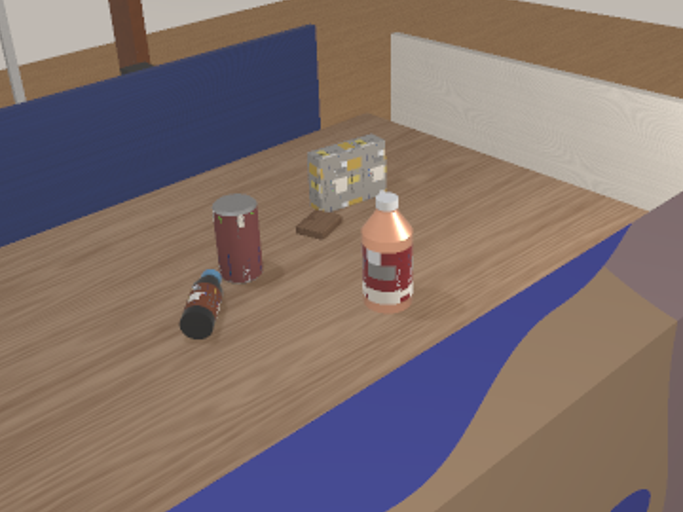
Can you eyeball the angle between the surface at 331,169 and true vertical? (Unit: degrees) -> 0 deg
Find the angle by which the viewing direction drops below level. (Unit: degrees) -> 31 deg
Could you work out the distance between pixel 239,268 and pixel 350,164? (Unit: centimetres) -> 30cm
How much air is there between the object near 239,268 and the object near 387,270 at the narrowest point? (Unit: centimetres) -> 16cm
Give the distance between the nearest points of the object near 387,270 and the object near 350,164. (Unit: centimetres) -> 24cm
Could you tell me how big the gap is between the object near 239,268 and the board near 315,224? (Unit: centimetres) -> 11cm
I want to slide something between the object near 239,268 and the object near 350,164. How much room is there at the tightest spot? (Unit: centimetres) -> 18cm
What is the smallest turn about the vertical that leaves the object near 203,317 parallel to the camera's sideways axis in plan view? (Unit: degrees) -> 88 deg
